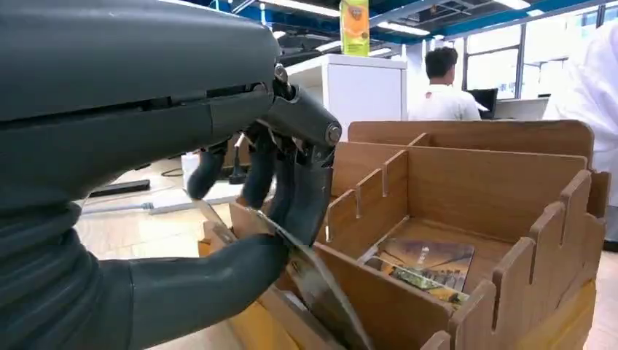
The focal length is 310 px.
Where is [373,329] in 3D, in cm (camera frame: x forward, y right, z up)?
(13.3, 2.5, -6.5)

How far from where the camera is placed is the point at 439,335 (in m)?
0.097

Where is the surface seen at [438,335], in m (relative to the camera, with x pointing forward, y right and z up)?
(0.097, 0.039, -0.050)

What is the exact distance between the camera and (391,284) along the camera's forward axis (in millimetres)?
120

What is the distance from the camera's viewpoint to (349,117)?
1.888ft

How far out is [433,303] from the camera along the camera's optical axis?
0.107 metres

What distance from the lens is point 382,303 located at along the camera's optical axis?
0.412 ft

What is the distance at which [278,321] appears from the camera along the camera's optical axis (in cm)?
14.3

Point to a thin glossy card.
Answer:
[321, 292]

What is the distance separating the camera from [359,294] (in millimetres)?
135

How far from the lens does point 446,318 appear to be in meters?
0.104
